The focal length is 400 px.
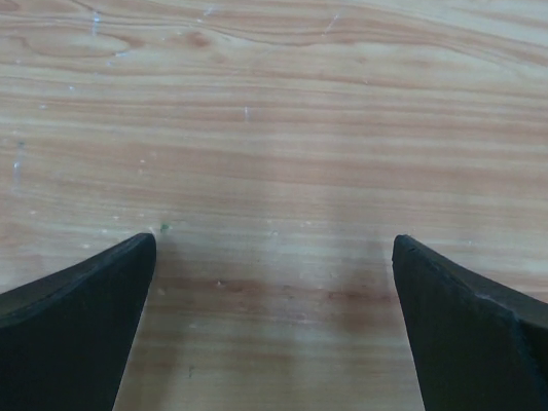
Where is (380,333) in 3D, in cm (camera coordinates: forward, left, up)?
(15.8, -4.2, -5.1)

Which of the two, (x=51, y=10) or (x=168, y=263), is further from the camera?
(x=51, y=10)

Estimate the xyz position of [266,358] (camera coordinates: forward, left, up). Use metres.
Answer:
(0.151, 0.003, -0.057)

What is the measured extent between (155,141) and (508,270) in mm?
161

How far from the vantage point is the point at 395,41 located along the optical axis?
0.20 meters

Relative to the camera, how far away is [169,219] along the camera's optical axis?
0.16 metres

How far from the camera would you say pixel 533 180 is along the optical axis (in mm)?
183

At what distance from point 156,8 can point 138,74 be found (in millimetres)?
36

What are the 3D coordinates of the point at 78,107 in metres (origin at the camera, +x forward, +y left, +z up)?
(0.168, 0.082, 0.041)

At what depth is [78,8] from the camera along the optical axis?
0.593ft

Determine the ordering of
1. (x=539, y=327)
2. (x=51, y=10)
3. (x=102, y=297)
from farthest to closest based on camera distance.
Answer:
1. (x=51, y=10)
2. (x=102, y=297)
3. (x=539, y=327)

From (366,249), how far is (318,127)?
5.8cm

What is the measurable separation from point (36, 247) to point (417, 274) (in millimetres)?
136

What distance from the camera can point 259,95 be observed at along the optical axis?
0.18 metres

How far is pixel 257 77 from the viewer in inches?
7.15

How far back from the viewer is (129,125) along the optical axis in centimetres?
16.9

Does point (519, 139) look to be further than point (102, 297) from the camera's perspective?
Yes

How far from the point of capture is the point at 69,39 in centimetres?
17.6

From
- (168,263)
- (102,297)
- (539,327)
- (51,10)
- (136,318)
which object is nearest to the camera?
(539,327)

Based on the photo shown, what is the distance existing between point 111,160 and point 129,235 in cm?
3.2

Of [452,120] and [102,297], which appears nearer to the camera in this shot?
[102,297]

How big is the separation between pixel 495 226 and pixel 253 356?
11.9 centimetres

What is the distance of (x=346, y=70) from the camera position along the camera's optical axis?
7.40 inches
